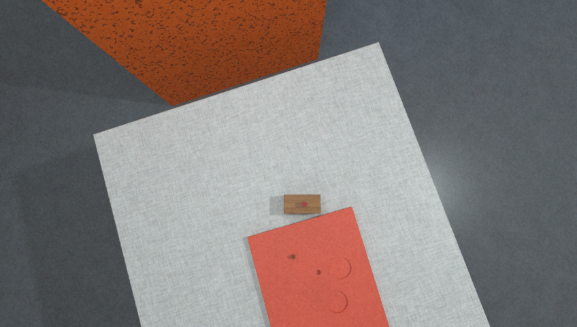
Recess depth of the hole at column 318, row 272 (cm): 0.5
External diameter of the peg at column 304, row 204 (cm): 0.9
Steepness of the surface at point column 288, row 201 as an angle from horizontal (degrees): 0
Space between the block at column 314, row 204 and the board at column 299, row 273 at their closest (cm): 0.5
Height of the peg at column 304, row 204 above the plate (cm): 1.3
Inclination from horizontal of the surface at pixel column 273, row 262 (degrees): 0
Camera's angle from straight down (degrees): 8
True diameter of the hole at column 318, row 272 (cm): 0.8
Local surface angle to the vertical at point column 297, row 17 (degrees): 0
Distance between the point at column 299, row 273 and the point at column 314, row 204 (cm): 12.2
